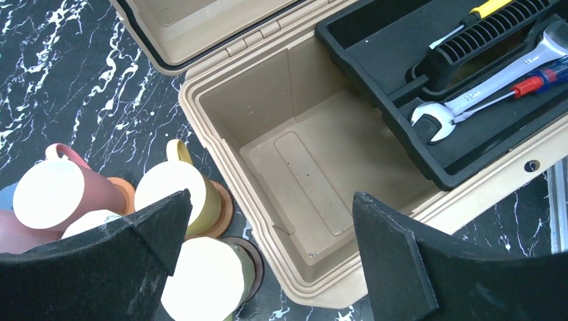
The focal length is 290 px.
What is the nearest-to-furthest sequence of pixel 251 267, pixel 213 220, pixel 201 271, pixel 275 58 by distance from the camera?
pixel 201 271
pixel 275 58
pixel 251 267
pixel 213 220

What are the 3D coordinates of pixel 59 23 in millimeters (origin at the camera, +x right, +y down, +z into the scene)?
(-427, -266, 545)

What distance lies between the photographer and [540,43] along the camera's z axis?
31.7 centimetres

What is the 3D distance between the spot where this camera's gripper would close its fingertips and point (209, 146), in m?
0.132

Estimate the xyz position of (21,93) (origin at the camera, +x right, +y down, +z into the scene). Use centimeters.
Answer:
(-46.0, -12.2, 50.3)

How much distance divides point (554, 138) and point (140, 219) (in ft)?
1.028

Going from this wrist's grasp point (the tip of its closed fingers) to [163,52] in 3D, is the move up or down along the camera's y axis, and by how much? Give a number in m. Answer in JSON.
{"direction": "up", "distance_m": 0.116}

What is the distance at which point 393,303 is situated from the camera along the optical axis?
95mm

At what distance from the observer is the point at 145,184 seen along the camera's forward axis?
32.2 centimetres

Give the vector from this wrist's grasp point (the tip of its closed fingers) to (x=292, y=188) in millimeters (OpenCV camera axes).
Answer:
(19, 19, 268)

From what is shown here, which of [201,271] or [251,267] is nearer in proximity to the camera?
[201,271]

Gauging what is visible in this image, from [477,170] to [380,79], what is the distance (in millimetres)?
140

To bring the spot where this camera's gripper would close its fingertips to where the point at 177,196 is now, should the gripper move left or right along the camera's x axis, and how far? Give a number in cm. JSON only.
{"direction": "left", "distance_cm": 4.1}

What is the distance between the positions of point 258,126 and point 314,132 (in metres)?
0.088

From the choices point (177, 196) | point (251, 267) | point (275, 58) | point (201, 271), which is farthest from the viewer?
point (251, 267)

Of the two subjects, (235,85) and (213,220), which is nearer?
(235,85)

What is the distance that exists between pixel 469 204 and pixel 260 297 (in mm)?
275

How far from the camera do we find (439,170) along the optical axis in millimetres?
239

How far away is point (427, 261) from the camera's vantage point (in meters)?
0.074

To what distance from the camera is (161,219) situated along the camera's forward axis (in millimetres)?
114

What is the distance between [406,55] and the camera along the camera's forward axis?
1.077 ft

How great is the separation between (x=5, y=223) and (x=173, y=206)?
1.077 feet

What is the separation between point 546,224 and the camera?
1.259ft

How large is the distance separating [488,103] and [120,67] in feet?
1.808

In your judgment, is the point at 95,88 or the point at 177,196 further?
the point at 95,88

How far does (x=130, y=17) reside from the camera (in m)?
0.218

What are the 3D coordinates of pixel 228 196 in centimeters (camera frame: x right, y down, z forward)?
(-8.0, 4.8, 41.9)
